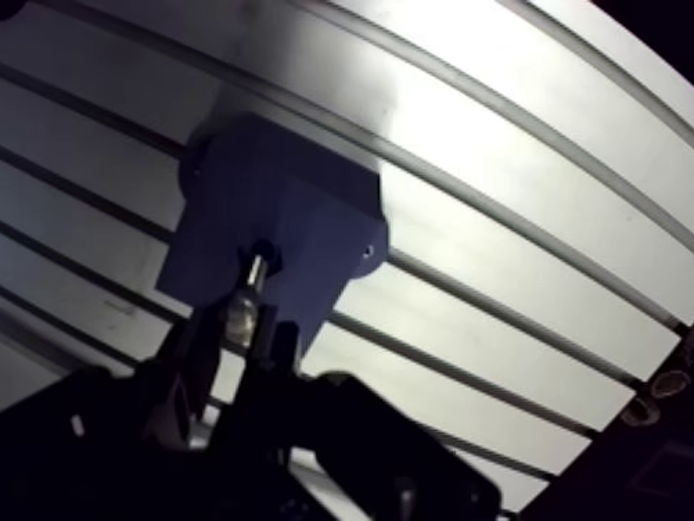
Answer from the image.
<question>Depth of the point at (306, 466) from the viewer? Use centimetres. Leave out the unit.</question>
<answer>35</answer>
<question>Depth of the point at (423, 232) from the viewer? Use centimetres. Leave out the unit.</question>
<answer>28</answer>
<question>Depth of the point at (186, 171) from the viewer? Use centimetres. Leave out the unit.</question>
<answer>26</answer>
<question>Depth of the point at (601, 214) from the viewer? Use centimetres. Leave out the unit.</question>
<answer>27</answer>
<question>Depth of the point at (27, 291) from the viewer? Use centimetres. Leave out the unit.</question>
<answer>31</answer>
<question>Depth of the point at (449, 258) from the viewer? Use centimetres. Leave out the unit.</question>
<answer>29</answer>
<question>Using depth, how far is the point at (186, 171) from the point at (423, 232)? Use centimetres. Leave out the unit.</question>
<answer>13</answer>
